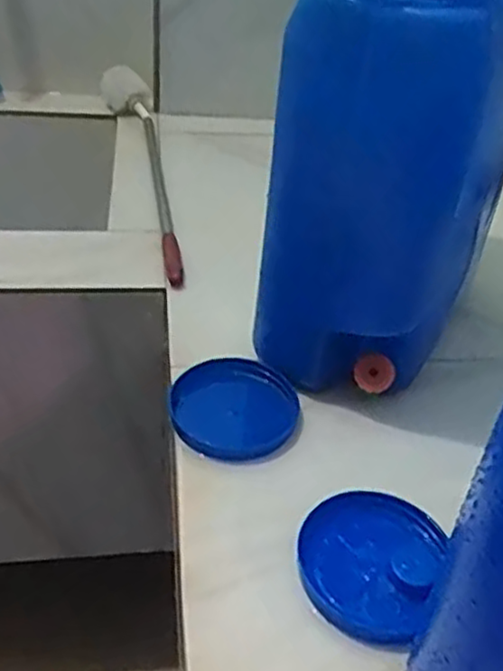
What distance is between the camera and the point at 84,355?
89.9 cm

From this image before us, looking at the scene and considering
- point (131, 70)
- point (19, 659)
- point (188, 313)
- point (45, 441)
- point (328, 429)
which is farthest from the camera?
point (19, 659)

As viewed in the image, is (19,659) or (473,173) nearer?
(473,173)

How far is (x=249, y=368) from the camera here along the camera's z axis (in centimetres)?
71.9

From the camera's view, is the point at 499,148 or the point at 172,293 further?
the point at 172,293

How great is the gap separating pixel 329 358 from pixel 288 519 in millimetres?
167

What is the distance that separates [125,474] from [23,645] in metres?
0.522

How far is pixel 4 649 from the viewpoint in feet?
4.305

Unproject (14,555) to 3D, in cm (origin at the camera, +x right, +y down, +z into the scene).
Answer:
(-35.2, 32.6, 108.3)

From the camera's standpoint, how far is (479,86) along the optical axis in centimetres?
51.4

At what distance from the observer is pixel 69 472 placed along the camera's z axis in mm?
1007

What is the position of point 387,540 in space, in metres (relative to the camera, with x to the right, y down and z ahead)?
(0.110, 0.164, 0.585)

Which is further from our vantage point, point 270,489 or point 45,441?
point 45,441

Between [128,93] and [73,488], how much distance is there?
637 millimetres

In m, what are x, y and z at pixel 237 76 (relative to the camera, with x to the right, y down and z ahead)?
(-0.025, -0.484, 1.298)

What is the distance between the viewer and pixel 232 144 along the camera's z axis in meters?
1.136

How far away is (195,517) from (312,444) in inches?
4.91

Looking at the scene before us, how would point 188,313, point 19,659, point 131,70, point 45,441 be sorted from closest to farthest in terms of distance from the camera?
point 188,313 → point 45,441 → point 131,70 → point 19,659

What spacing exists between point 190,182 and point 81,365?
34.5cm

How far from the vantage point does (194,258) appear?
2.947 ft

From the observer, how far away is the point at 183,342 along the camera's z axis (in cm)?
80.7

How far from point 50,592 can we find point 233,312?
0.697 m

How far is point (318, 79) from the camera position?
53.3cm
